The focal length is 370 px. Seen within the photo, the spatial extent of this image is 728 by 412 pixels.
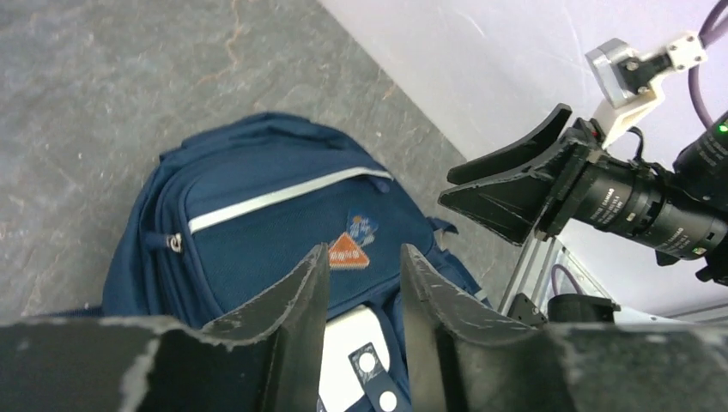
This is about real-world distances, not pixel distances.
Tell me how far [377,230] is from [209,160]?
0.168 metres

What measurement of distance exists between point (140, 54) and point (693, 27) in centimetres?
72.3

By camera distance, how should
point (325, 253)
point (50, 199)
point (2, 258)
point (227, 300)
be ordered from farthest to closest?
point (50, 199), point (2, 258), point (227, 300), point (325, 253)

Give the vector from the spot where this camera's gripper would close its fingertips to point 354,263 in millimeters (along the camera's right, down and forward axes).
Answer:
(-12, 32, 186)

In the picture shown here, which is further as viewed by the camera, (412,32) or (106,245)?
(412,32)

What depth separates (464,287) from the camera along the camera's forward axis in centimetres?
40.8

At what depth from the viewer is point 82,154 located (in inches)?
14.29

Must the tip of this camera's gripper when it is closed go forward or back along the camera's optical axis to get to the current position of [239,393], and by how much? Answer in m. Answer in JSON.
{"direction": "back", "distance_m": 0.099}

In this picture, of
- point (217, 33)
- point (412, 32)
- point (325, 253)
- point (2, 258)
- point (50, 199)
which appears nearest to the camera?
point (325, 253)

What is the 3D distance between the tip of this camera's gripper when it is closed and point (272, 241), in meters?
0.174

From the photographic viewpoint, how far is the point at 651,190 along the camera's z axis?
0.875 ft

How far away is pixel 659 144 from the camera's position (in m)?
0.585

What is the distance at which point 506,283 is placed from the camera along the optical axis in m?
0.611

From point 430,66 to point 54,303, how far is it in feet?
2.144

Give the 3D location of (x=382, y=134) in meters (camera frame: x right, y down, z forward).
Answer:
(0.021, -0.122, 0.624)

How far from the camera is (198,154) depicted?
34.6cm

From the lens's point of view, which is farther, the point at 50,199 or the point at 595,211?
the point at 50,199

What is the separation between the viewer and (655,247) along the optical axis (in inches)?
11.29

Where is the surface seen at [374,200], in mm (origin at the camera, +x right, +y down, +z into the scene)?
(5, -7, 398)

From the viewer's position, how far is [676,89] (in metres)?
0.540

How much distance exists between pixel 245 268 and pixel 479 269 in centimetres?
41.1

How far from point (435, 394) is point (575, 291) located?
0.753 metres

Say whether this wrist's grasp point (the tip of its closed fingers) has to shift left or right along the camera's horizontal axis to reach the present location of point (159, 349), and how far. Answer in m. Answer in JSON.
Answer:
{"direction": "left", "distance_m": 0.017}

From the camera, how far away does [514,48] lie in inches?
24.44

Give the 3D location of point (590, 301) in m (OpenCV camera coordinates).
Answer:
(0.268, 0.115, 0.449)

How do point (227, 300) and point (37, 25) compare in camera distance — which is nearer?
point (227, 300)

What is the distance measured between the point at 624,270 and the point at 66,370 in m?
0.876
